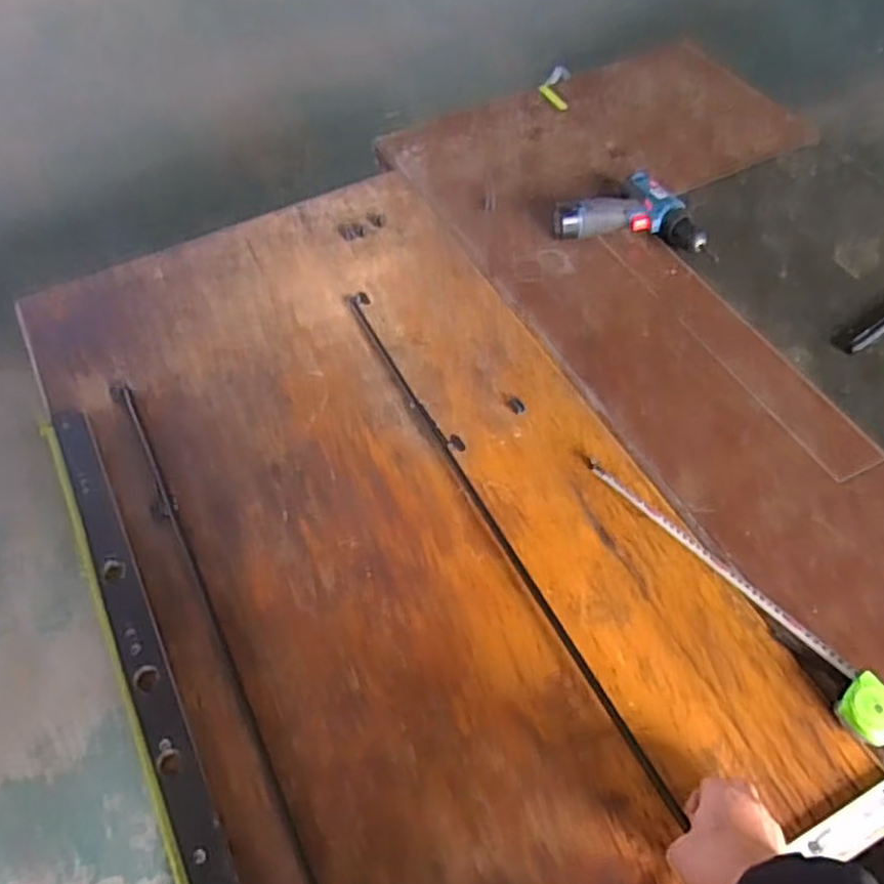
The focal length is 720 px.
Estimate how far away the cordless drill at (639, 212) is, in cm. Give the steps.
Edge pixels: (552, 218), (706, 236)
Real size ≈ 23.8 cm
Size in the image = √((706 - 552)² + (236 - 218)²) = 155 px
Distance = focal length · real size / size in the image = 720 · 23.8 / 155 = 110.6 cm
